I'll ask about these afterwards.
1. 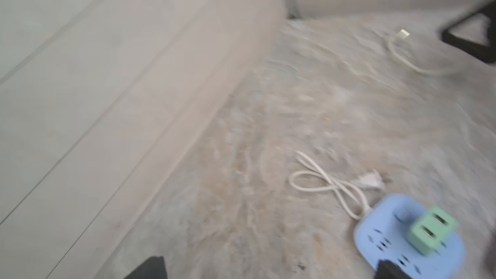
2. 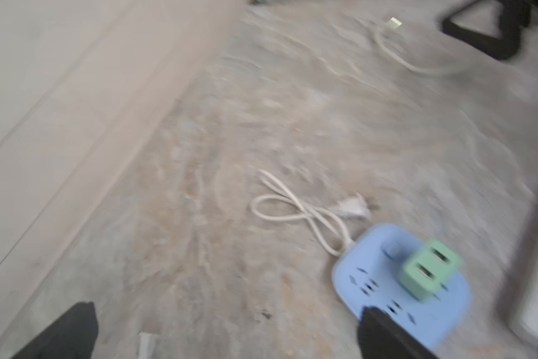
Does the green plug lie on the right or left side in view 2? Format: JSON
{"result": "right"}
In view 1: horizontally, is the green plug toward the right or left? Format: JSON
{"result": "right"}
